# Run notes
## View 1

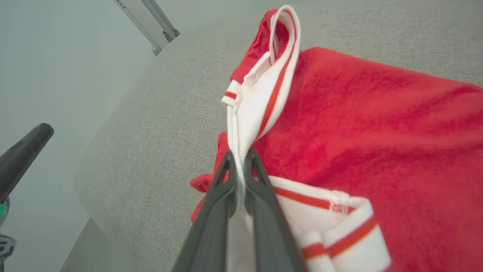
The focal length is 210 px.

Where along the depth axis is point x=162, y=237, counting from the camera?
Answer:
22.1 centimeters
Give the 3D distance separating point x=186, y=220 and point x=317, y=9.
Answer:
33.4 centimeters
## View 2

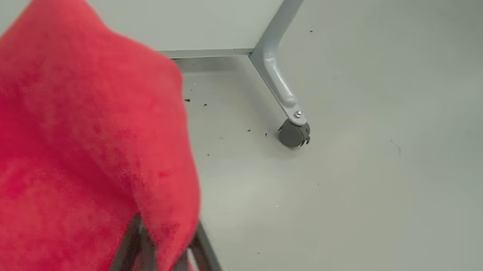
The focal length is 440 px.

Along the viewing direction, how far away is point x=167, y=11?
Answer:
67.9 centimeters
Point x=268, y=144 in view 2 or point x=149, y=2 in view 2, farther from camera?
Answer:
Point x=268, y=144 in view 2
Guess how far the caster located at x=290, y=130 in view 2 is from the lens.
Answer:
88.3 centimeters
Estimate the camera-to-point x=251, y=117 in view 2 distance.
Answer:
93.0 centimeters
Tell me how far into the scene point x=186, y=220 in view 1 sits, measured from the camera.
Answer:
21.5 centimeters
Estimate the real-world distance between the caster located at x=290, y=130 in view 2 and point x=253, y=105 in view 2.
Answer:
11.6 centimeters
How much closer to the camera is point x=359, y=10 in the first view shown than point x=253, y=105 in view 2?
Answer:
70.2 centimeters
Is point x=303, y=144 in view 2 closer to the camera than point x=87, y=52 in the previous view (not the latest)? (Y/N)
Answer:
N
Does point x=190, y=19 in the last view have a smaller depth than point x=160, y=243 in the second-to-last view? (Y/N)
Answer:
N
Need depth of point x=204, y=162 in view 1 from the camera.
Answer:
23.8 centimeters
